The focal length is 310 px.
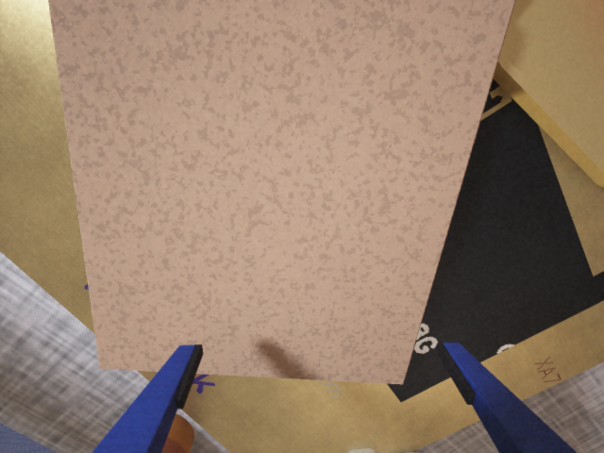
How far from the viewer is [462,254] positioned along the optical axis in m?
0.161

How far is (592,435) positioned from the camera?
21.6cm

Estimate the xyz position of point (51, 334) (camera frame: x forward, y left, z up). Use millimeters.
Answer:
(169, 136, -59)

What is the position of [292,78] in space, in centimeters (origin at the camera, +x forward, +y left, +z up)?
(10.2, 0.3, 4.9)

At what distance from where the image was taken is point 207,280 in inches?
4.97

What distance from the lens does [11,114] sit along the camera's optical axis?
12.9 centimetres

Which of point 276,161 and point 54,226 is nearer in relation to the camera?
point 276,161

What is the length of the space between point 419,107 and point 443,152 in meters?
0.019

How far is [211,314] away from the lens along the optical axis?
132 millimetres

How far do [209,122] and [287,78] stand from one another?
1.17 inches

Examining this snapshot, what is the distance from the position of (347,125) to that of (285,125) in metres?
0.022

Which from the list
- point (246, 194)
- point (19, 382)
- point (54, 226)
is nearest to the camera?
point (246, 194)

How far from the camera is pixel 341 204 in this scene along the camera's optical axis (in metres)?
0.117

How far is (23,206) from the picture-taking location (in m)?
0.142

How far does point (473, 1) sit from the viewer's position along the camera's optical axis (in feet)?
0.316

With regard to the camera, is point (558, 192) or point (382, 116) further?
point (558, 192)

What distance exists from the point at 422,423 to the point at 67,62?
10.17 inches
